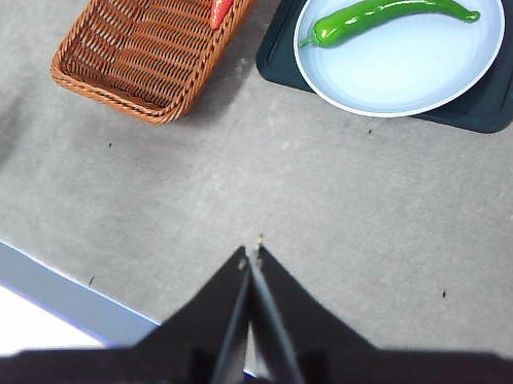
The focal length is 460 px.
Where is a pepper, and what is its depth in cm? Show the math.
Location: (347, 23)
Opposite edges: (312, 28), (457, 3)
Size in the image = sqrt((457 - 312)^2 + (28 - 3)^2) = 147 px
Physical size ≈ 14.2 cm
Distance = focal length * physical size / size in the image = 460 * 14.2 / 147 = 44.4 cm
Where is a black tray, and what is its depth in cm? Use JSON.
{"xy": [486, 108], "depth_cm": 43.5}
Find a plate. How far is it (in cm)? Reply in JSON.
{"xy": [411, 64], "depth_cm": 46.9}
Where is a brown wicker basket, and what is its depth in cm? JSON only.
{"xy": [141, 51], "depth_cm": 57.3}
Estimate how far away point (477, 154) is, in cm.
42.6
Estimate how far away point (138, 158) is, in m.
0.535
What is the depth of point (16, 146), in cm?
59.7
